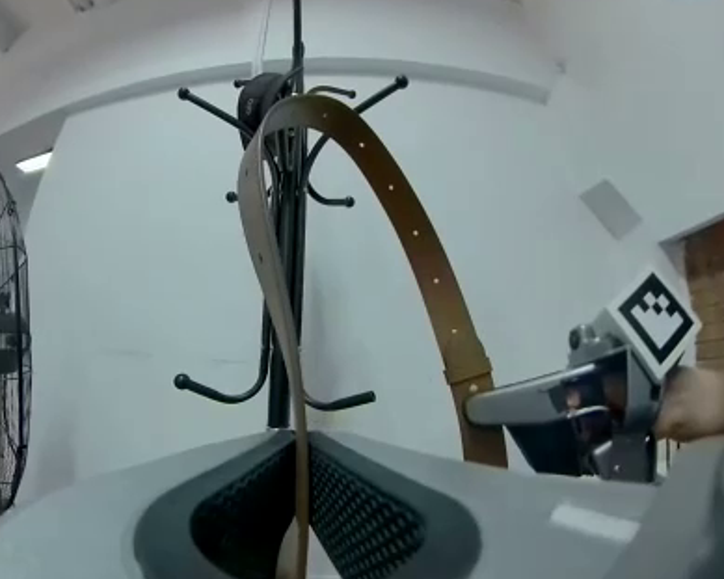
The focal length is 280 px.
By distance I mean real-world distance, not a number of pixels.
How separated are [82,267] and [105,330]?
0.890 ft

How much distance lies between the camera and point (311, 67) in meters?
0.956

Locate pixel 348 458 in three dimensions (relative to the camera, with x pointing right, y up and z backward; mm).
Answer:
(-2, -56, -85)

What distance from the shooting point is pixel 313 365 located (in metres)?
0.726

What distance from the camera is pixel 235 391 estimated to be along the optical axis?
679 millimetres

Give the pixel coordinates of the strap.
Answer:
(419, 235)

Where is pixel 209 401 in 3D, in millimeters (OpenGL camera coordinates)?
(-408, -312, -661)

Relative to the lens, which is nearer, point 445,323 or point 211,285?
point 445,323

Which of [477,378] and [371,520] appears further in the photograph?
[477,378]

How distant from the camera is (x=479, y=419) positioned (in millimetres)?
214

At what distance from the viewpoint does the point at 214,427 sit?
64.8 centimetres

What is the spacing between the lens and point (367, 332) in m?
0.766

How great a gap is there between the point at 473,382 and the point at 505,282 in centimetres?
72.1

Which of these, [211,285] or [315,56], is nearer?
[211,285]

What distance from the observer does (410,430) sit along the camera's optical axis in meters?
0.721

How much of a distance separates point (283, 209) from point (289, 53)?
3.257 feet

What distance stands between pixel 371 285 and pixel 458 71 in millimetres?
1000

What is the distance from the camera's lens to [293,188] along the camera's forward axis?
41.3cm
